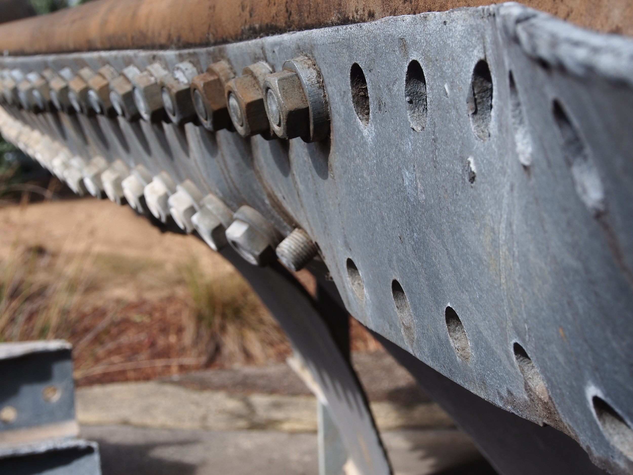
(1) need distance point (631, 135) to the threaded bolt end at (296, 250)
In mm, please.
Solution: 247 mm.
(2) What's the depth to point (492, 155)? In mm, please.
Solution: 305 mm.
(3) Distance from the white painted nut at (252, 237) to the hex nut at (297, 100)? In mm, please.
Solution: 130 mm.
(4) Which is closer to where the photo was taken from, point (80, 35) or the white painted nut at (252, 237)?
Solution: The white painted nut at (252, 237).
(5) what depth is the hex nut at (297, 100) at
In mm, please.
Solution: 386 mm.
